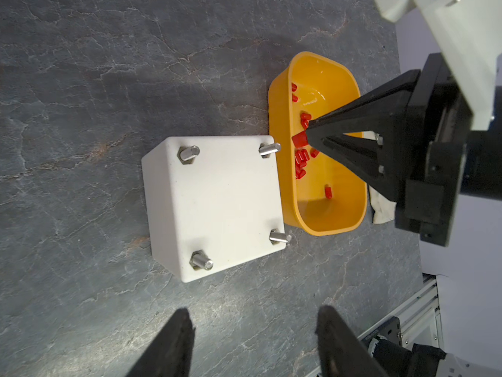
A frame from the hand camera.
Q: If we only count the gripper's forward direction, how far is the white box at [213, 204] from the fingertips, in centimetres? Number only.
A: 11.7
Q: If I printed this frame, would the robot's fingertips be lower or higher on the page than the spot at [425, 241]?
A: lower
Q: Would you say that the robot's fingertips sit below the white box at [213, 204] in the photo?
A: yes
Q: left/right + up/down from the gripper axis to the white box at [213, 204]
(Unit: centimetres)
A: left by 3.0, then down by 2.4
